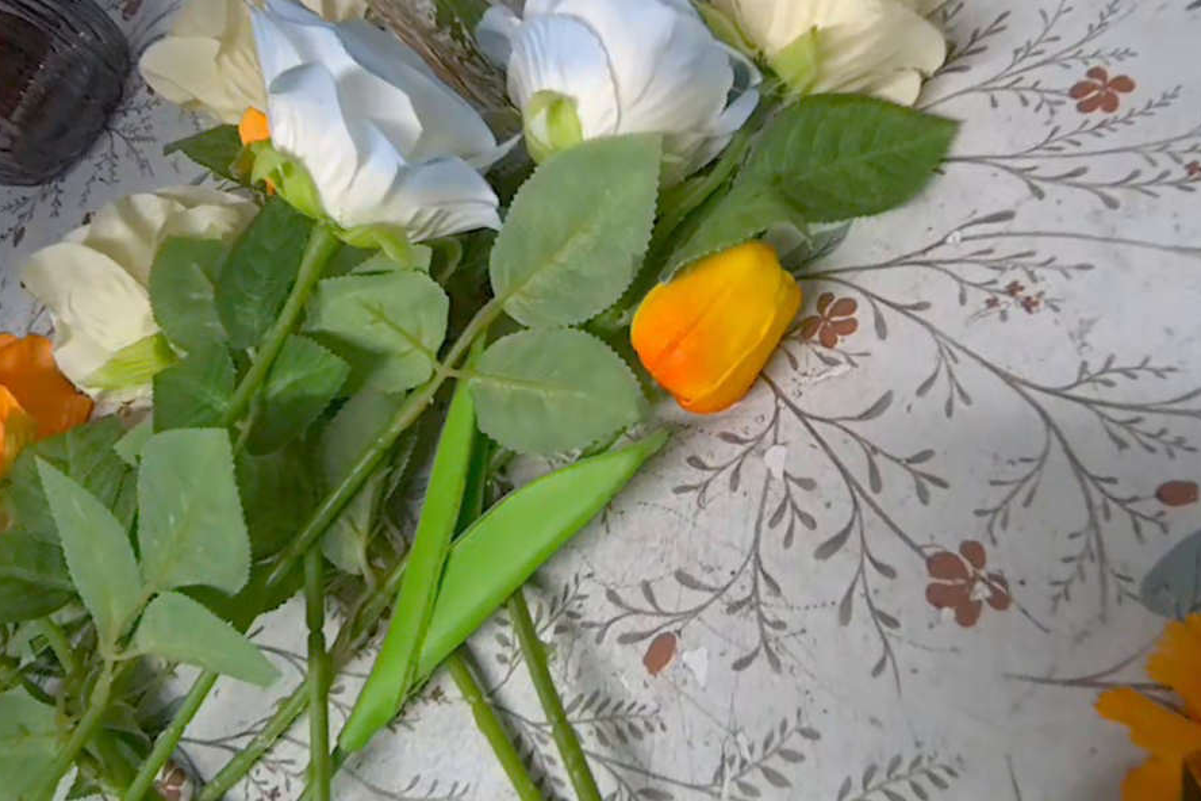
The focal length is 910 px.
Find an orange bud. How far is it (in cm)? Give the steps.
Pixel: (714, 318)
Edges: (652, 377), (789, 274)
Apparent span = sqrt((789 - 652)^2 + (377 - 274)^2) = 171 px
Real span: about 4.3 cm
Depth = focal length * real span / apparent span = 910 * 4.3 / 171 = 22.9 cm
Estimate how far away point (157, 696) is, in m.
0.306
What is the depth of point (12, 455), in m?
0.343
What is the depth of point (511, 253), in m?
0.254
